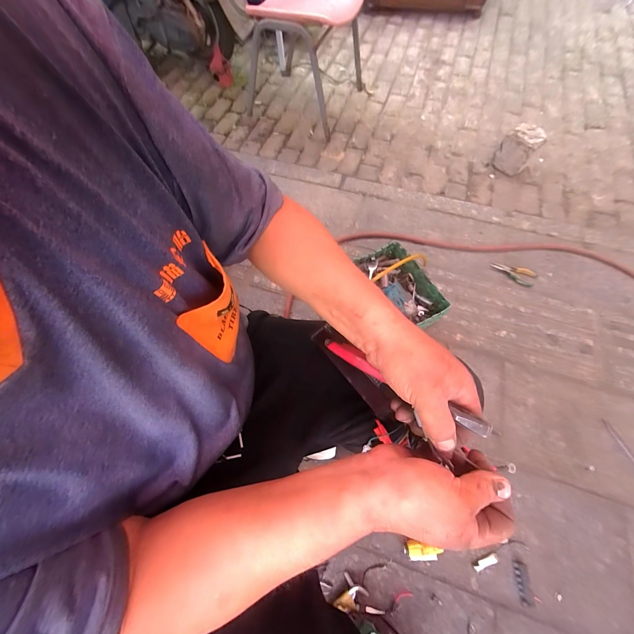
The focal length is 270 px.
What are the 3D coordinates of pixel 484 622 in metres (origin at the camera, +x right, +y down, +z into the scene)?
(0.380, 0.690, 0.609)

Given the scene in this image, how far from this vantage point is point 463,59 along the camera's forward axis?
1.748m

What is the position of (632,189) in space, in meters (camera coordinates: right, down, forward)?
(1.474, -0.595, 1.257)

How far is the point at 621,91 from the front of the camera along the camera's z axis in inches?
62.48

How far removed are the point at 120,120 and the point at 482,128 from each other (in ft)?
5.989

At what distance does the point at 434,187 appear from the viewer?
126.1 cm

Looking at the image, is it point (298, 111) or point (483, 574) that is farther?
point (298, 111)

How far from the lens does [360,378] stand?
1.179ft

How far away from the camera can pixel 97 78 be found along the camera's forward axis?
157 millimetres

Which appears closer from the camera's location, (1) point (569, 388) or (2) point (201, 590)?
(2) point (201, 590)

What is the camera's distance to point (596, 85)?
5.233 feet

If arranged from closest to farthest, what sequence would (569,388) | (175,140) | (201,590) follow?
(175,140)
(201,590)
(569,388)

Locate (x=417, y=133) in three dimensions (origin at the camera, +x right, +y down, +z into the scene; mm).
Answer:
(520, -951, 1396)

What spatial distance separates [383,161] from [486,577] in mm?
1542

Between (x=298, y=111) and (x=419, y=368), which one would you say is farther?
(x=298, y=111)

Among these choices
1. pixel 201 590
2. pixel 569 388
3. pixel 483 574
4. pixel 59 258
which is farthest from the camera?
pixel 569 388

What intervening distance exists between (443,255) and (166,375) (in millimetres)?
1072

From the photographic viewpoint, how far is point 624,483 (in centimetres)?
72.9

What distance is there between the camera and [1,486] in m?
0.156

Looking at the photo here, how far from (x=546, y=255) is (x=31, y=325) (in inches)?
56.51

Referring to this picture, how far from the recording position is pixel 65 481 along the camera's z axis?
187mm

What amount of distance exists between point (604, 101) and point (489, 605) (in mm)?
2468

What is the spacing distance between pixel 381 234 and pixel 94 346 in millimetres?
1066
